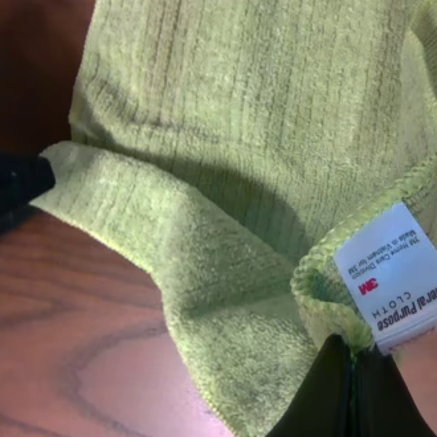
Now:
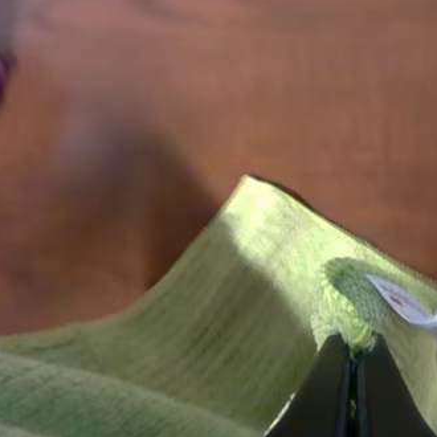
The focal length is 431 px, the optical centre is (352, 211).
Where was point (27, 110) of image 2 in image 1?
out of view
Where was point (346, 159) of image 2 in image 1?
out of view
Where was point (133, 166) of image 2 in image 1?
out of view
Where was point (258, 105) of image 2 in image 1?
out of view
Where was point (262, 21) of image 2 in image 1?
out of view
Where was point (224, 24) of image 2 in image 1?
out of view
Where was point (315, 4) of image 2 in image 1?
out of view
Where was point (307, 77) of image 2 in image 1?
out of view
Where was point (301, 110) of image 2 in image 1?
out of view
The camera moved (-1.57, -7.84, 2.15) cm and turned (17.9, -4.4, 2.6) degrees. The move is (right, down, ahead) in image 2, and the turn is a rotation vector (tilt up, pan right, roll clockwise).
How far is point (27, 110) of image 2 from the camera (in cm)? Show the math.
Same point in image 1: out of view, so can't triangulate
Estimated depth: about 34.6 cm
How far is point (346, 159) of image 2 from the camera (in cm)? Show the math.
Same point in image 1: out of view, so can't triangulate
Estimated depth: about 27.4 cm
